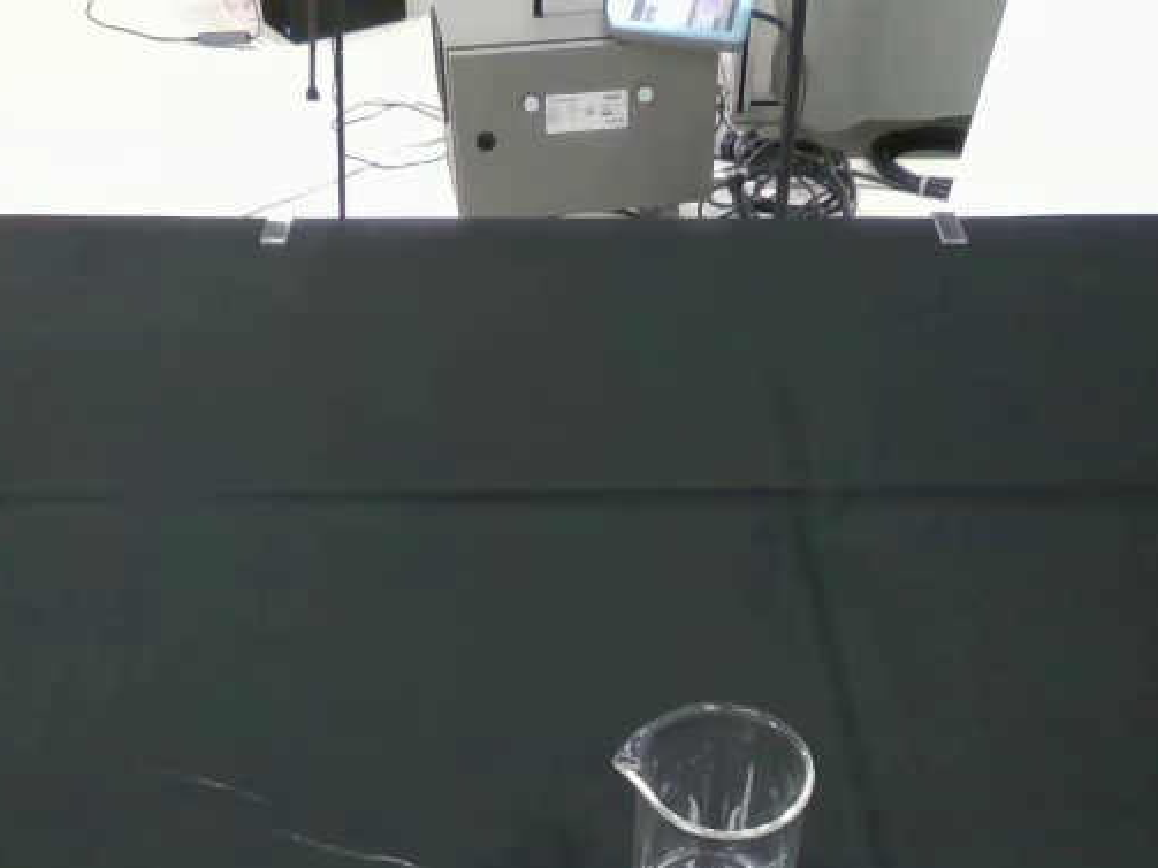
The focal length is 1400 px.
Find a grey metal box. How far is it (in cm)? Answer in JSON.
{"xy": [569, 104], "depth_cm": 213.0}
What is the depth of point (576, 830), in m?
0.617
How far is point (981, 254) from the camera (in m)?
1.020
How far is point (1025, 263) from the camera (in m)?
1.010
